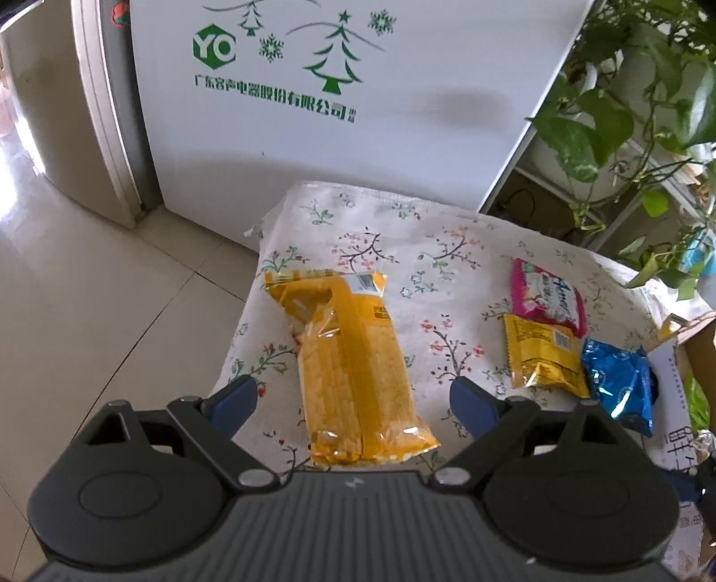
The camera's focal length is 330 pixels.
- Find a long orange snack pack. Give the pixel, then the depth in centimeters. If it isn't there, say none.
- (x=354, y=358), 17.1 centimetres
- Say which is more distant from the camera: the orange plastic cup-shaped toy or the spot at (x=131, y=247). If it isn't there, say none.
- none
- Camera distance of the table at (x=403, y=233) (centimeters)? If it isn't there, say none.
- around 29.7 centimetres
